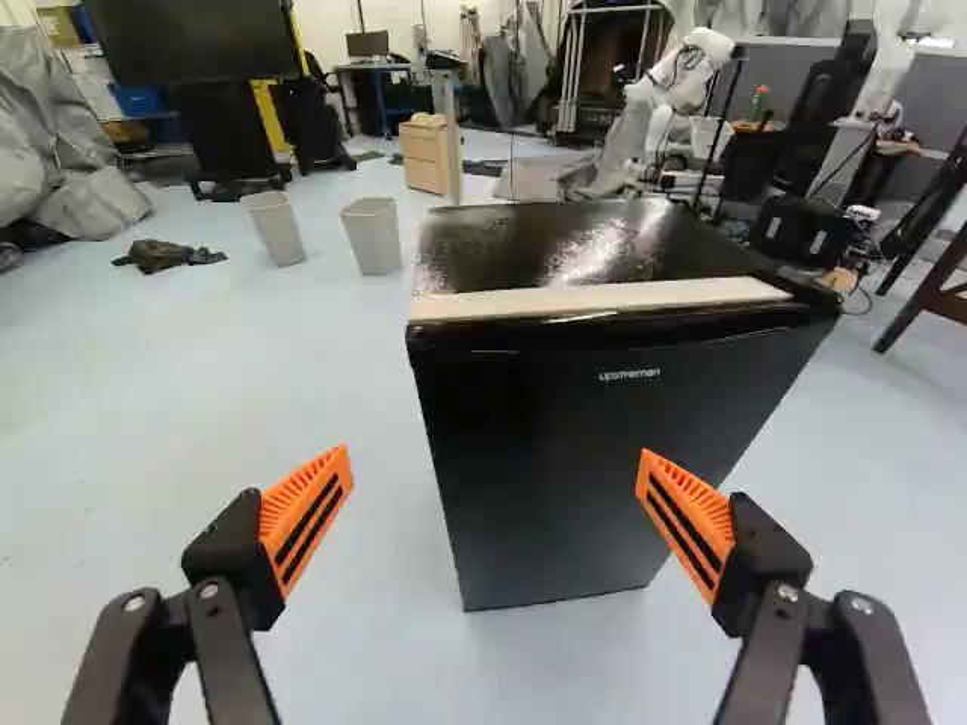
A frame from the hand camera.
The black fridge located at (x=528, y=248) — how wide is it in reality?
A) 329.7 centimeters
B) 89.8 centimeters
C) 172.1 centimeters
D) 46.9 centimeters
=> D
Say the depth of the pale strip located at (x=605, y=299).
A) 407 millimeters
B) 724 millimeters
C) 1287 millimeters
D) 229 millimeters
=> A
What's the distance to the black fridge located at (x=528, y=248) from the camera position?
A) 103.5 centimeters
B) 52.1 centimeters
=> B
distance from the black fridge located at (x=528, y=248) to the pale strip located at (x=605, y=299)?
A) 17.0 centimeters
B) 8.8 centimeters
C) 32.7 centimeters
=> A
